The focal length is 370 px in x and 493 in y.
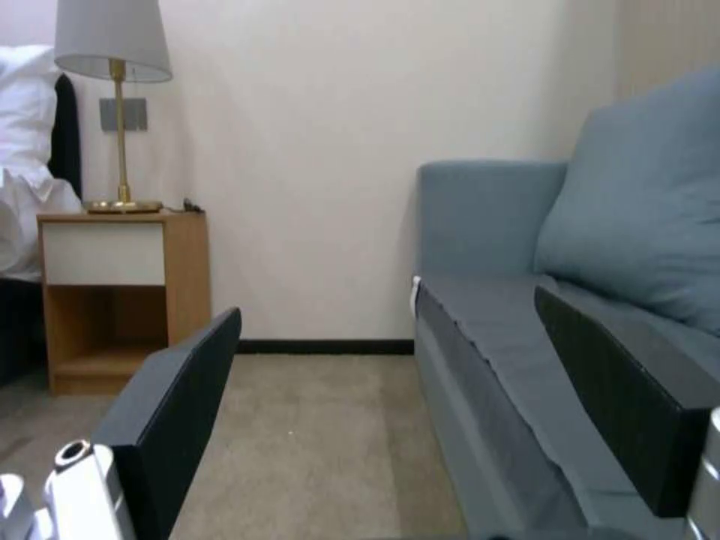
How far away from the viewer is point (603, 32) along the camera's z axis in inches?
54.93

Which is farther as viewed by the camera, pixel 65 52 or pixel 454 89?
pixel 454 89

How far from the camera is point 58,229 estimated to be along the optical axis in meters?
1.103

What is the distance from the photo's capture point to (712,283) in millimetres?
658

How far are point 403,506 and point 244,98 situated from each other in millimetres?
1197

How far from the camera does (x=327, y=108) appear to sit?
141.6 cm

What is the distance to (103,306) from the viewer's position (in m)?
1.378

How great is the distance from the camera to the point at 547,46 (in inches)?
55.07

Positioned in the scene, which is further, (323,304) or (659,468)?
(323,304)

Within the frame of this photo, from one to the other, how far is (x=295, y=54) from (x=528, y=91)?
0.901m

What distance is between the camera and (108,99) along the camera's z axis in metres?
1.394

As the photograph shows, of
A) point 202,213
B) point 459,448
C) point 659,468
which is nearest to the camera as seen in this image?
point 659,468

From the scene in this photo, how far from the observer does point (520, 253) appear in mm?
1268

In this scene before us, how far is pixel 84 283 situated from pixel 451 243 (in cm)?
118.6

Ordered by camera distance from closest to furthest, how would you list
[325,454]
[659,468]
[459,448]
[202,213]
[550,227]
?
[659,468]
[459,448]
[325,454]
[550,227]
[202,213]

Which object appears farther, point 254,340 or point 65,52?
point 254,340

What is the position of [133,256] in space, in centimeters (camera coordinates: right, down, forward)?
(-69.2, -2.2, 112.2)

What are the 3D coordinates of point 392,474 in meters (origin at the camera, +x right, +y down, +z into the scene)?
(0.076, 0.366, 0.864)

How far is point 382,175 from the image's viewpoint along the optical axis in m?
1.444

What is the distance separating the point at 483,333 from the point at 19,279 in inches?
51.67

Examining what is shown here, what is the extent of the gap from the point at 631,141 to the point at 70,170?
71.88 inches

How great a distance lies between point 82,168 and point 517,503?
5.500ft

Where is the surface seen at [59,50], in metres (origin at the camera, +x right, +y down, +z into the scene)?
(-0.882, -0.475, 1.074)
